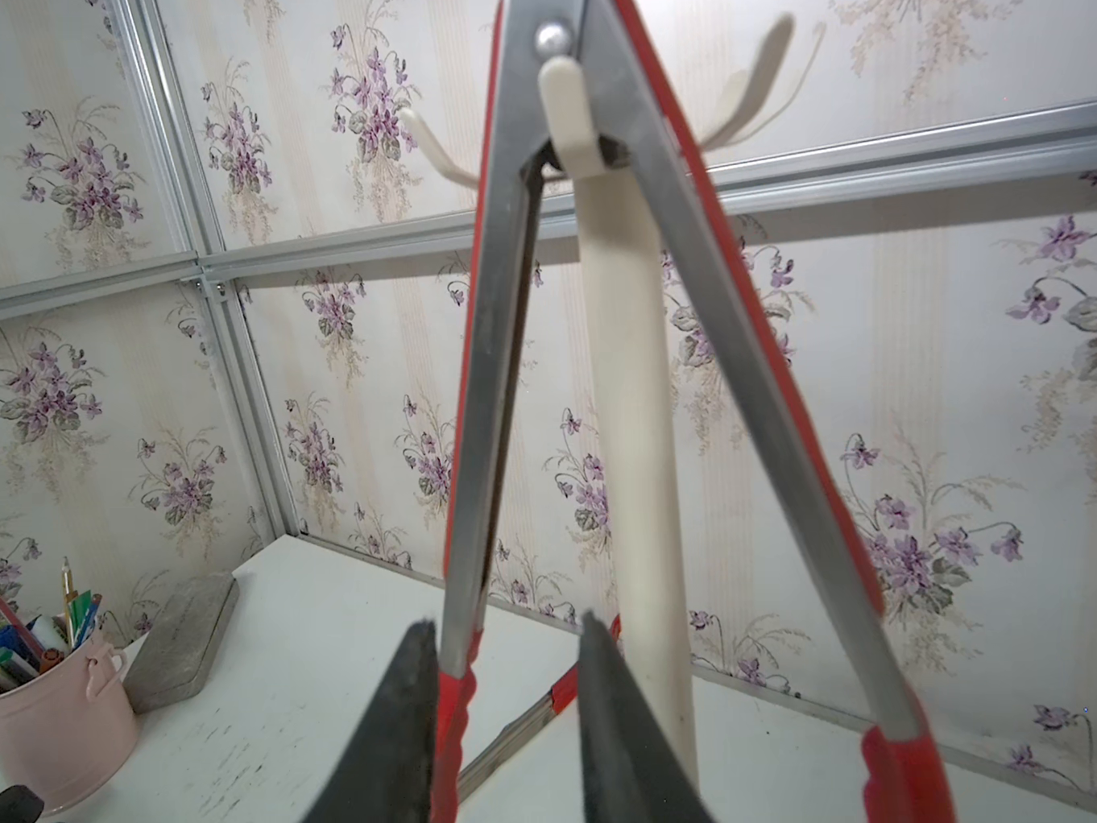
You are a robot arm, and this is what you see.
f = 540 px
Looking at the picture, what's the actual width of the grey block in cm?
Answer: 7.7 centimeters
